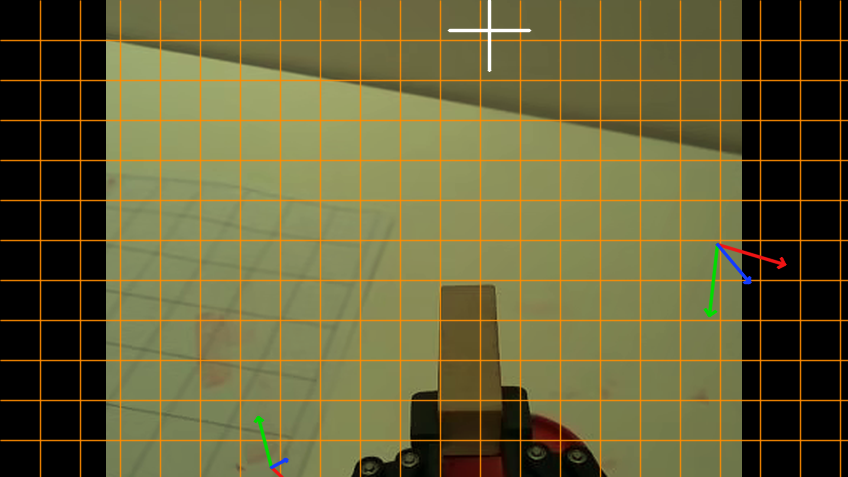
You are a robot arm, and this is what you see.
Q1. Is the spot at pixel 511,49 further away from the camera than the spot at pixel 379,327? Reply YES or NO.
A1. YES.

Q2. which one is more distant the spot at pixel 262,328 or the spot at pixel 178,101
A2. The spot at pixel 178,101.

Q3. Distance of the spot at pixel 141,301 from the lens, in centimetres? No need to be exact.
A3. 28 cm.

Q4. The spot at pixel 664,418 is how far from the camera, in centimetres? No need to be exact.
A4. 25 cm.

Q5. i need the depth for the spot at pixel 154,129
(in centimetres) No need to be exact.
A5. 37 cm.

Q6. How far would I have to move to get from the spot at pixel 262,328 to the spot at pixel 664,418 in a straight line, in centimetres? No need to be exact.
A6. 19 cm.

